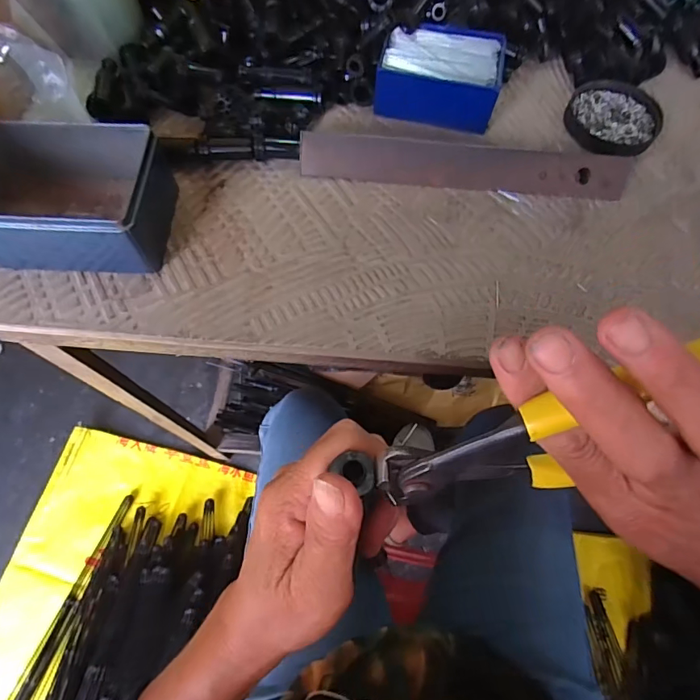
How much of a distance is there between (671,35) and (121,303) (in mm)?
617

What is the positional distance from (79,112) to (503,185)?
0.379m

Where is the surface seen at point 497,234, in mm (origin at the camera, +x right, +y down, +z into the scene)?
(127, -99, 387)

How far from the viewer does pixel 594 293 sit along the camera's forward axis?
0.367m

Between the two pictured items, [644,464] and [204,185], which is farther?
[204,185]

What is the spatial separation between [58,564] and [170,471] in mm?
290

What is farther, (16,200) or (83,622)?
(83,622)

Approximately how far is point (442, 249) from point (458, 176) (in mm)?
81

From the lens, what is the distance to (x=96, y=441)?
1.058 metres

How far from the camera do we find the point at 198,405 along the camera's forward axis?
3.781 feet

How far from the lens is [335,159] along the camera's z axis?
398 millimetres

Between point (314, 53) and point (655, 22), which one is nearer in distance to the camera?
point (314, 53)

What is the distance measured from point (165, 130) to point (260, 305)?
208 mm

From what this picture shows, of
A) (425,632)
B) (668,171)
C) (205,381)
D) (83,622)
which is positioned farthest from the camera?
(205,381)

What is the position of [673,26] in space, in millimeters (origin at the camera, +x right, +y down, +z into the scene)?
(347, -347, 484)

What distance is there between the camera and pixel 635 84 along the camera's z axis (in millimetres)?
456

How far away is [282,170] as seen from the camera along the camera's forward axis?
1.340 feet

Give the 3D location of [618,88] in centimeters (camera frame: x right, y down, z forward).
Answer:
(26.9, -26.2, 45.2)

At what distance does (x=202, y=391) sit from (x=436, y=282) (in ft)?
3.038

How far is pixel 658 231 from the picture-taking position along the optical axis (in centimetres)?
39.6

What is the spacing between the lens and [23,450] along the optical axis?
107.8cm

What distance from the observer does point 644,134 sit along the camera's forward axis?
0.430m

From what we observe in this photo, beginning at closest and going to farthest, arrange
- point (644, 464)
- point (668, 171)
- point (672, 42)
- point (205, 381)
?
point (644, 464), point (668, 171), point (672, 42), point (205, 381)
